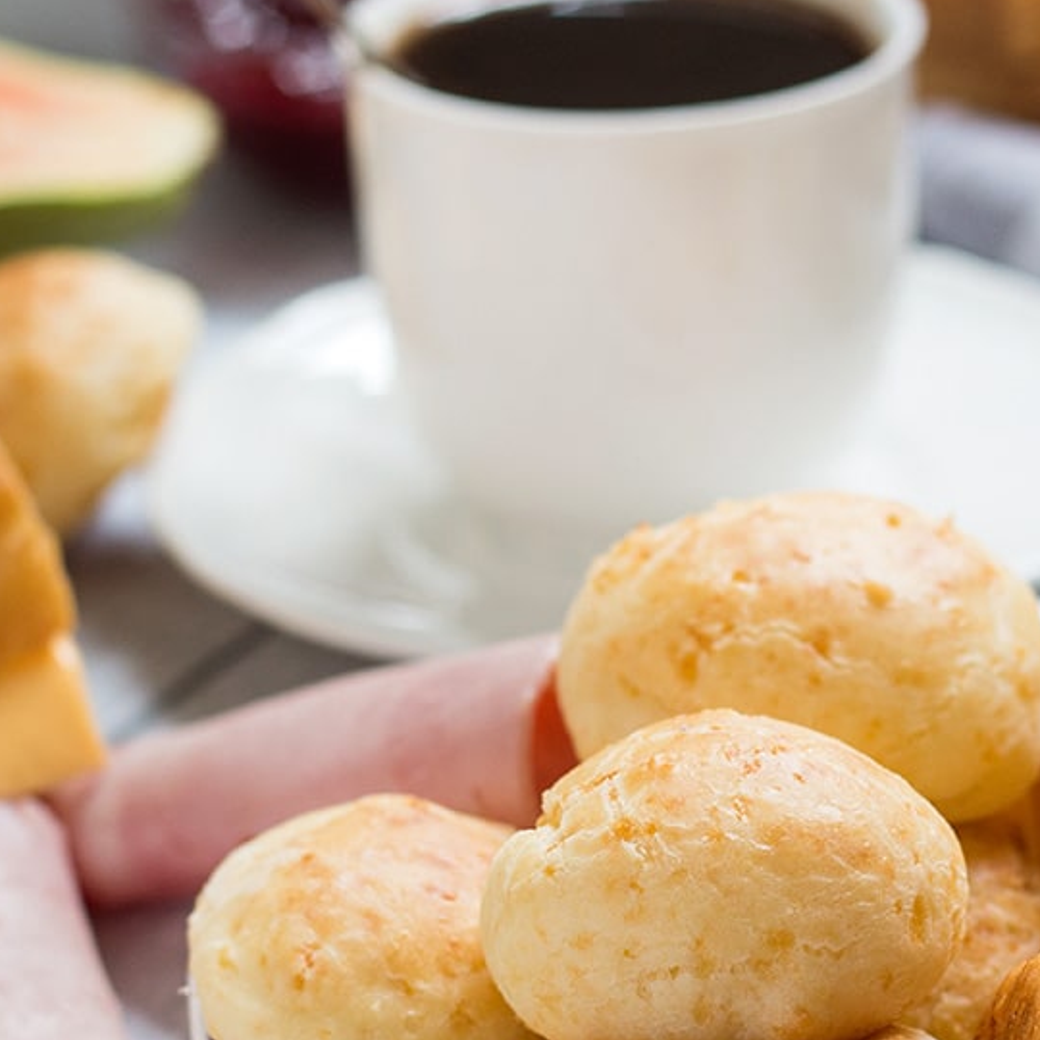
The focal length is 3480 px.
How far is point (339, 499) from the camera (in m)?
0.564
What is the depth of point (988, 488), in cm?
55.8
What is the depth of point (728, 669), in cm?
40.5
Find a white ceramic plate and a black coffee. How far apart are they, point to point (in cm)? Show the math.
White ceramic plate: at (447, 580), depth: about 54.2 cm
Black coffee: at (632, 49), depth: about 55.3 cm
Difference in the image plane: about 9.0 cm
Depth difference = 55.3 - 54.2 = 1.1 cm
Straight-line distance = sqrt(difference in the image plane^2 + depth difference^2) = sqrt(9.0^2 + 1.1^2) = 9.1 cm
